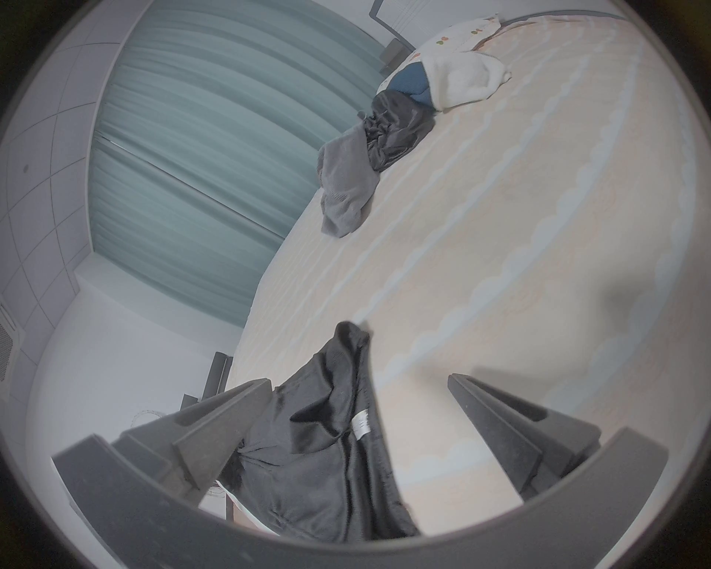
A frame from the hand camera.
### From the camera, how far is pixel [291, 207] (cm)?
Looks like 146.4 cm.

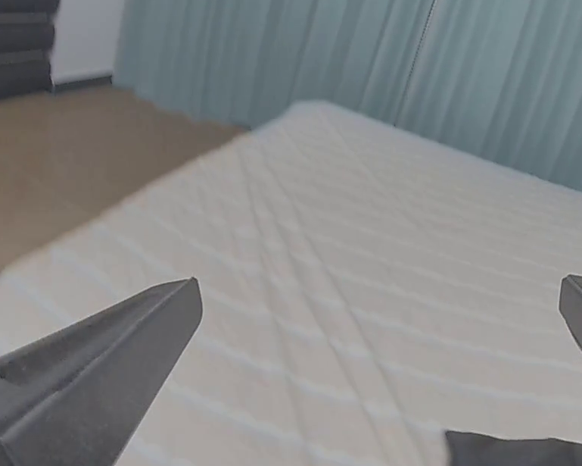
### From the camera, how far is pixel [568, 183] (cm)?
Looks like 155.6 cm.

